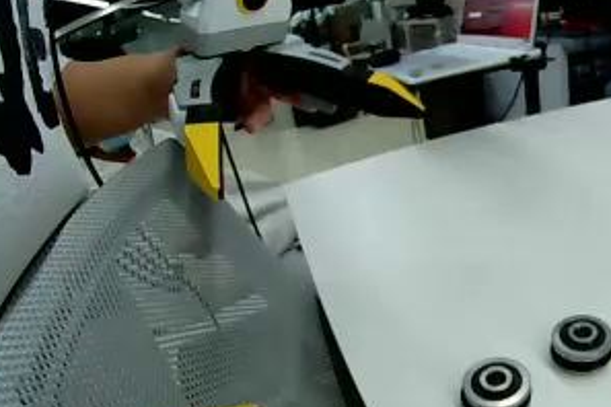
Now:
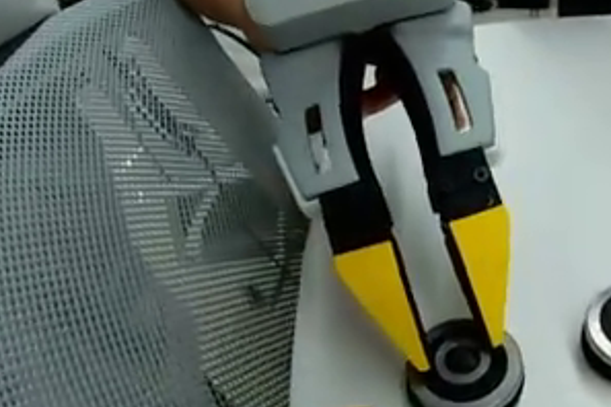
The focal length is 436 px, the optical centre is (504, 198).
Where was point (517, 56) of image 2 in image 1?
[421, 174]
